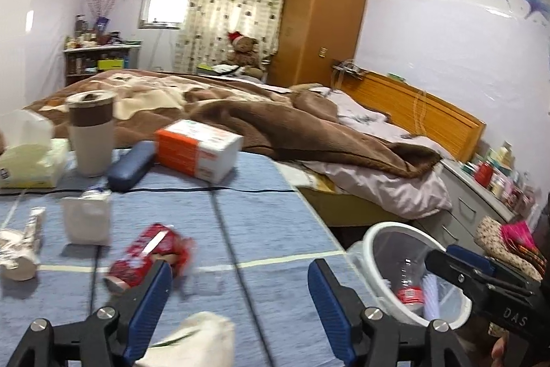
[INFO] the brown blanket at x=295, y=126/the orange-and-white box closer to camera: The orange-and-white box.
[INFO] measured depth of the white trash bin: 16.2 in.
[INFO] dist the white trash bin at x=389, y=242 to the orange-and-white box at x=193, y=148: 15.7 in.
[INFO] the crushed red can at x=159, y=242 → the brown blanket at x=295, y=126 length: 25.3 in.
